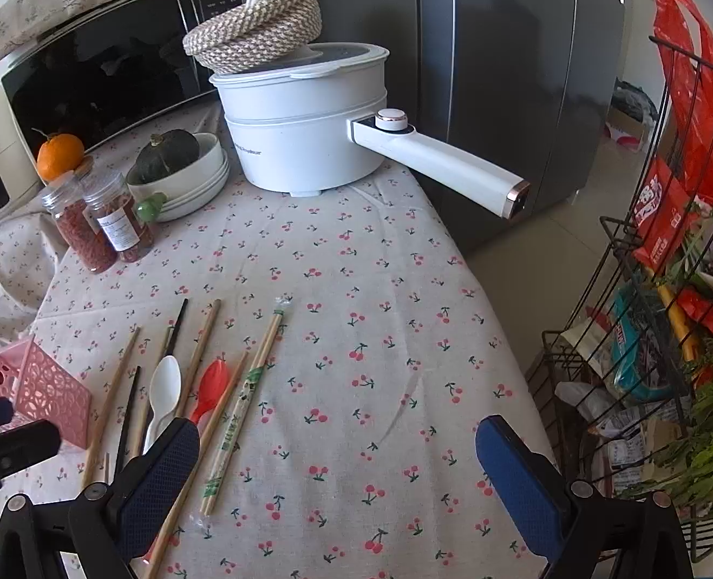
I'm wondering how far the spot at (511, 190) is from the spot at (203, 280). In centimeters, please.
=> Best guess: 32.3 cm.
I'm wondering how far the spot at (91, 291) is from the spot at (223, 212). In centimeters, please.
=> Best guess: 21.6 cm.
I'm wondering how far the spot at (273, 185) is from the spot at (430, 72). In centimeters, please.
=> Best guess: 29.6 cm.
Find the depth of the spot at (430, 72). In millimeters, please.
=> It's about 423 mm away.
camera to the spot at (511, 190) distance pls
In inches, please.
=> I'd estimate 10.1 in.
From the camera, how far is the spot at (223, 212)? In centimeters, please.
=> Its depth is about 42.4 cm.
